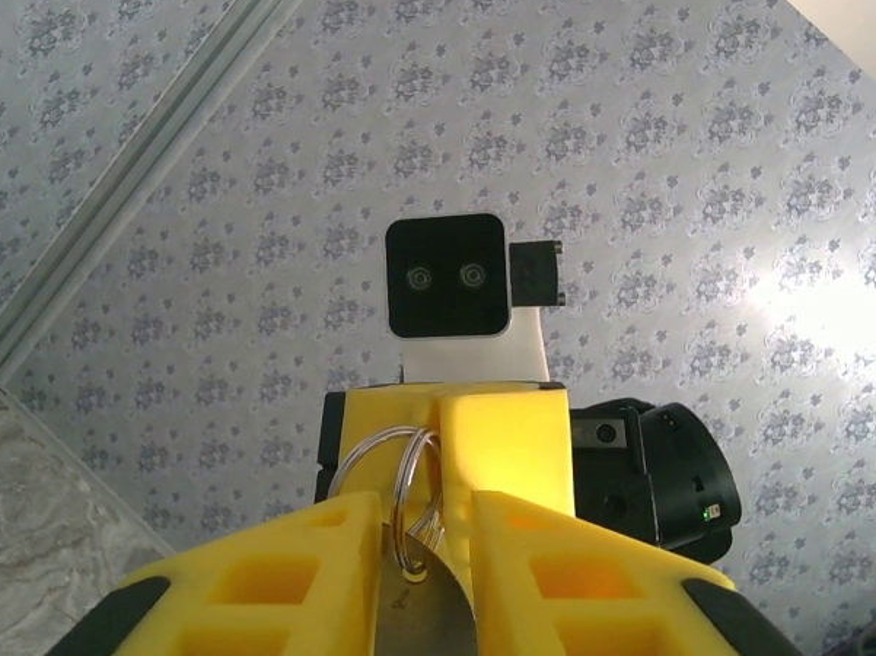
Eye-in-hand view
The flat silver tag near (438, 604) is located 17 mm from the end effector's fingertips.
